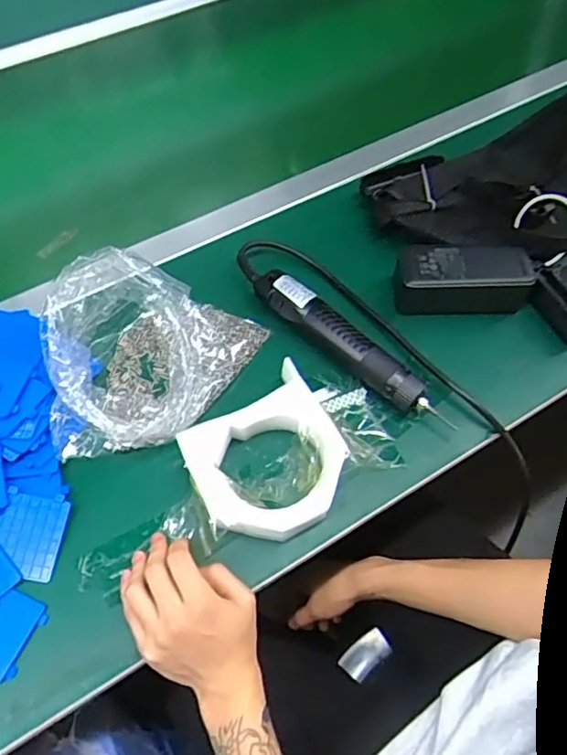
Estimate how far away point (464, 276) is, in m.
0.586
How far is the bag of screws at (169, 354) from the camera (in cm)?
53.3
